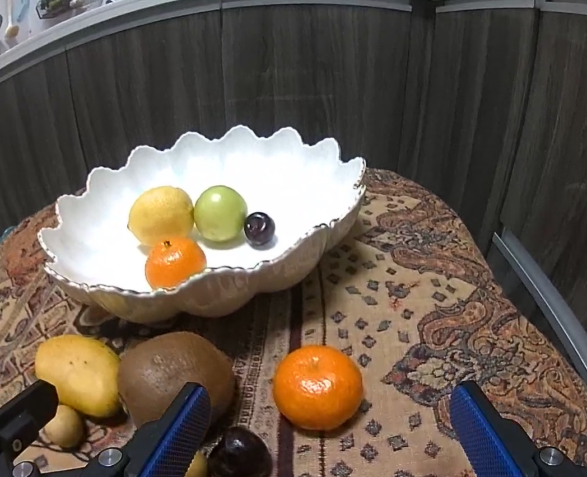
please estimate depth for the dark plum located at (x=240, y=454)
(in m) Number only. 0.131
Quick one: depth of the tangerine located at (x=317, y=386)? (in m) Number only. 0.150
Give me the depth of the white scalloped bowl located at (x=100, y=234). (in m) Number only. 0.300
Camera-to-pixel (x=411, y=417) range? (in m) Number only. 0.159
